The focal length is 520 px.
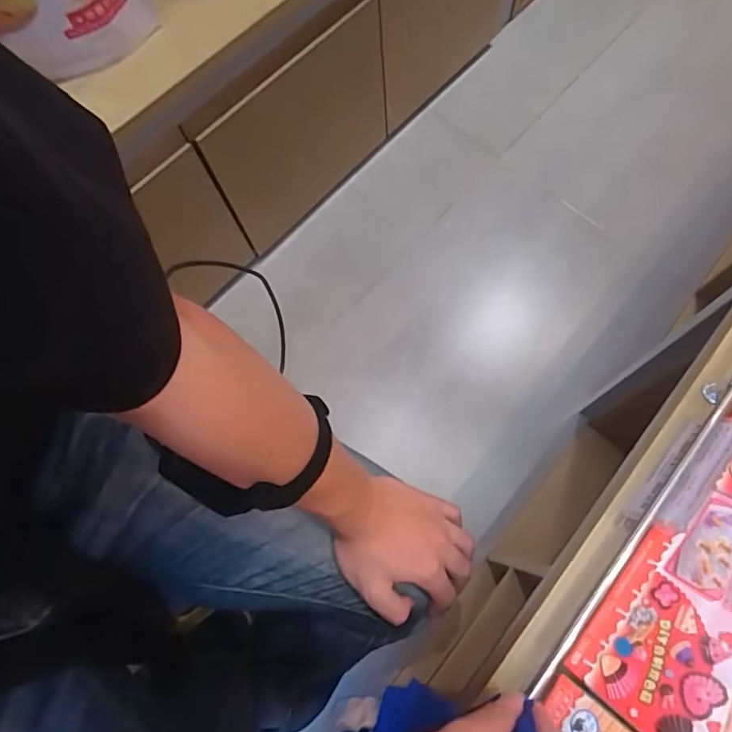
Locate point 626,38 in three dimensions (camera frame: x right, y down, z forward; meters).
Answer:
(0.672, -0.839, 1.263)

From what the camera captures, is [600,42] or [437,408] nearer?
[437,408]

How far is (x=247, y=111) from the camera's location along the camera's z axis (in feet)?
3.916

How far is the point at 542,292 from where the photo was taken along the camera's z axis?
1.086 meters

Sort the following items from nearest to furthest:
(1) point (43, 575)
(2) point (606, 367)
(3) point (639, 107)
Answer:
(1) point (43, 575) → (2) point (606, 367) → (3) point (639, 107)

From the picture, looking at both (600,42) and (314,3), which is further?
(600,42)

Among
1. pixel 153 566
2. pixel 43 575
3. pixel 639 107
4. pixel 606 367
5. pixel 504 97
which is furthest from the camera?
pixel 504 97

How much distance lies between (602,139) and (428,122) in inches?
17.18

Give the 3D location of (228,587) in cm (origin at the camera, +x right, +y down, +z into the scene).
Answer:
(-10.8, 18.0, 43.9)

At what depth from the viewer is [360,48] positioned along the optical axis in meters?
1.077

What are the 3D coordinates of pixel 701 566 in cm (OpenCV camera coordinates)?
(21.1, 12.5, 30.2)

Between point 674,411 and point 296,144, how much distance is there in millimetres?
1175

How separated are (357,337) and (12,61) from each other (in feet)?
2.905

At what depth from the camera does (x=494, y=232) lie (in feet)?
3.760

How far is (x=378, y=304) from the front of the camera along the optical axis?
1132 millimetres

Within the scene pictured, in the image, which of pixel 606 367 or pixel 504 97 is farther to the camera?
pixel 504 97

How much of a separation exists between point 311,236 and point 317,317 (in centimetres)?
19.2

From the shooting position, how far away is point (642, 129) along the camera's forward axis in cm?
119.8

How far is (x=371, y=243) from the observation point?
3.858 ft

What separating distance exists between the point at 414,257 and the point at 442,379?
293 mm

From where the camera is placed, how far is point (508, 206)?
114.9cm

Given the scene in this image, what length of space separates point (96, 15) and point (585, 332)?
36.77 inches

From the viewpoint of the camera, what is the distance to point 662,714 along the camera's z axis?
270 mm
